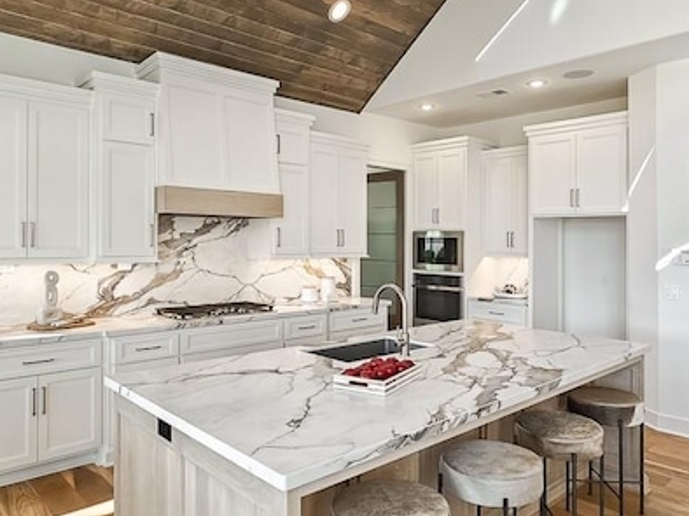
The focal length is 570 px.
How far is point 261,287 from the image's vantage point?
525cm

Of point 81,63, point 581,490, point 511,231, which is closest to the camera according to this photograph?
point 581,490

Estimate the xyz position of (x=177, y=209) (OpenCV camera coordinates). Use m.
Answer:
(-1.22, -0.36, 4.11)

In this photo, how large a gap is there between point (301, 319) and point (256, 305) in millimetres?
403

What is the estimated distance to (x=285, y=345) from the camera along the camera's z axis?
4.63m

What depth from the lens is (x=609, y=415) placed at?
3026 mm

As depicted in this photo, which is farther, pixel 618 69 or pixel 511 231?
pixel 511 231

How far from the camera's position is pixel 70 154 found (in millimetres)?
3720

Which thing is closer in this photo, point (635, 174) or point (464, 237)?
point (635, 174)

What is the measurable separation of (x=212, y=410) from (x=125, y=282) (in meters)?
2.76

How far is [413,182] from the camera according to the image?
6.34 metres

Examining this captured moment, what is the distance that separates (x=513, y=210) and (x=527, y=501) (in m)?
4.07

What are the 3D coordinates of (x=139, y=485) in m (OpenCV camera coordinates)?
(-0.80, 0.88, 2.18)

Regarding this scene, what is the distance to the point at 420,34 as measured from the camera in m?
5.16

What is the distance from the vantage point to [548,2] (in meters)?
4.26

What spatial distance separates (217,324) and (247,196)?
1047 mm

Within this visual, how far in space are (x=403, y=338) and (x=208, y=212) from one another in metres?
1.99

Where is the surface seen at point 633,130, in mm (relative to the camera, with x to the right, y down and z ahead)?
(2325, -1027, 4595)

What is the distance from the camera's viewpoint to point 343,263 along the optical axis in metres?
5.95

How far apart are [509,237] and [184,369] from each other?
417cm

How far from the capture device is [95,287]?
4182 millimetres

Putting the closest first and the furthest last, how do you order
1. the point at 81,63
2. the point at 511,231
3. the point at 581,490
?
the point at 581,490 < the point at 81,63 < the point at 511,231

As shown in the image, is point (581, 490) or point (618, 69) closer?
point (581, 490)
